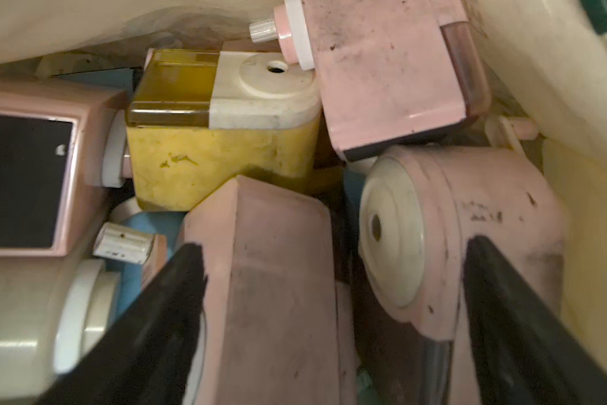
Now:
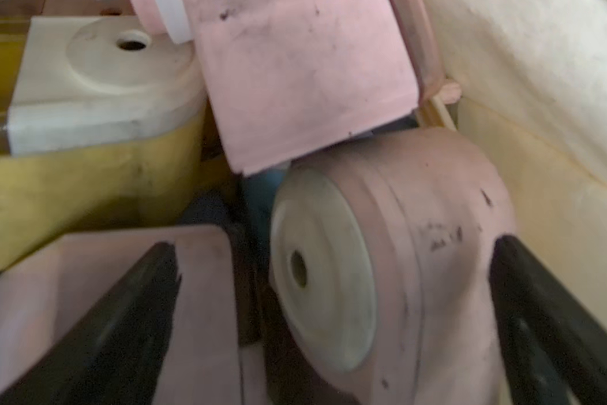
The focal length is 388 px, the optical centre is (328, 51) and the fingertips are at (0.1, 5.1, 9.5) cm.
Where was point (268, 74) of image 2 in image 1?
[357, 85]
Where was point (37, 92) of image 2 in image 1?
[224, 92]
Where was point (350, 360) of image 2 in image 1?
[407, 294]
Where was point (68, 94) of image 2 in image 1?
[240, 95]
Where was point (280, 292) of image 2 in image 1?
[363, 250]
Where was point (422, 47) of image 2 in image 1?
[471, 75]
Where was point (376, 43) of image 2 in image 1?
[433, 69]
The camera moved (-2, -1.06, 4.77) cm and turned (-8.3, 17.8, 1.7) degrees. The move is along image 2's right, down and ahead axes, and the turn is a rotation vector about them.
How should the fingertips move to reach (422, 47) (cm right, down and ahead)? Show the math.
Match in image 1: (471, 75)
Lens distortion: small
With the camera's turn undone = (471, 75) rotated by (8.3, -17.8, -1.7) degrees = (344, 16)
Shift in x = 344 − 422 = -78 px
Pixels from centre = 344 − 328 = 16 px
Depth = (focal length × move right − pixels from centre × move ahead) ÷ shift = (388 × (-2) − 16 × 4.77) ÷ (-78) = (-776 − 76.32) ÷ (-78) = -852.32 ÷ (-78) = 10.9 cm
Right of the camera = (x − centre x) × depth ÷ focal length = (422 − 328) × 10.9 ÷ 388 = 2.6 cm
Down from the camera = (y − centre y) × depth ÷ focal length = (47 − 51) × 10.9 ÷ 388 = -0.1 cm
Offset = (right, down, depth) − fingertips = (2.6, -0.1, 10.9) − (0.1, 5.1, 9.5) = (2.5, -5.2, 1.4) cm
If I closed now, would that point be between the fingertips? no
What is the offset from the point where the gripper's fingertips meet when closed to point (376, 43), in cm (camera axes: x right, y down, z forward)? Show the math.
Match in image 1: (433, 69)
Lens distortion: small
With the camera's turn undone = (433, 69) rotated by (8.3, -17.8, -1.7) degrees = (310, 11)
Shift in x = 310 − 376 = -66 px
Pixels from centre = 310 − 328 = -18 px
Depth = (focal length × move right − pixels from centre × move ahead) ÷ shift = (388 × (-2) − (-18) × 4.77) ÷ (-66) = (-776 − (-85.86)) ÷ (-66) = -690.14 ÷ (-66) = 10.5 cm
Right of the camera = (x − centre x) × depth ÷ focal length = (376 − 328) × 10.5 ÷ 388 = 1.3 cm
Down from the camera = (y − centre y) × depth ÷ focal length = (43 − 51) × 10.5 ÷ 388 = -0.2 cm
Offset = (right, down, depth) − fingertips = (1.3, -0.2, 10.5) − (0.1, 5.1, 9.5) = (1.2, -5.3, 1.0) cm
If I closed now, would that point be between the fingertips? no
